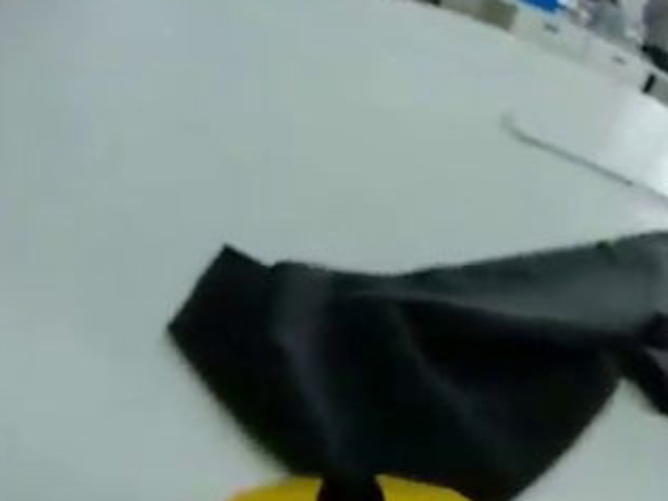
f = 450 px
Question: Which is closer: pixel (47, 347), pixel (344, 238)?
Answer: pixel (47, 347)

Question: What distance is the dark sleeve near (446, 364) from the camera at?
Answer: approximately 14.9 centimetres

Question: Say how far the dark sleeve near (446, 364) is from pixel (448, 300).
Answer: approximately 2.5 centimetres

Question: the depth at pixel (660, 22)?
Answer: approximately 326.5 centimetres

